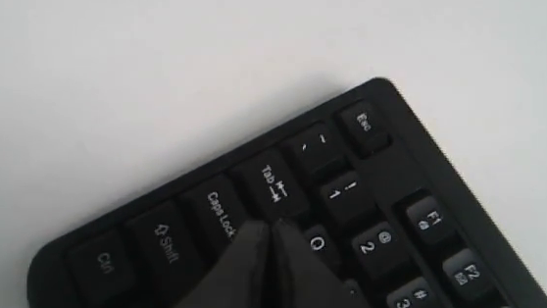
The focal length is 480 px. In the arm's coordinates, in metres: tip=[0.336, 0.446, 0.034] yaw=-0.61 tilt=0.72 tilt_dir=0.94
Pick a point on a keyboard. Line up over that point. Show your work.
Keyboard: pixel (354, 169)
Going straight down, the gripper lands at: (262, 293)
Error right in the image ~ 0.029 m
Error up in the image ~ 0.039 m
Image right, in the arm's axes = (cos(yaw), sin(yaw)) = (cos(-0.61), sin(-0.61)) = (0.820, -0.573)
Image up, in the arm's axes = (-sin(yaw), cos(yaw)) = (0.573, 0.820)
Move = error right * image right + error up * image up = 0.029 * (0.820, -0.573) + 0.039 * (0.573, 0.820) = (0.046, 0.015) m
New position = tip + move = (0.336, 0.446) + (0.046, 0.015) = (0.382, 0.461) m
Length of the move = sqrt(0.046**2 + 0.015**2) = 0.048 m
Lined up already (within 0.02 m)? 0.048 >= 0.02, so no
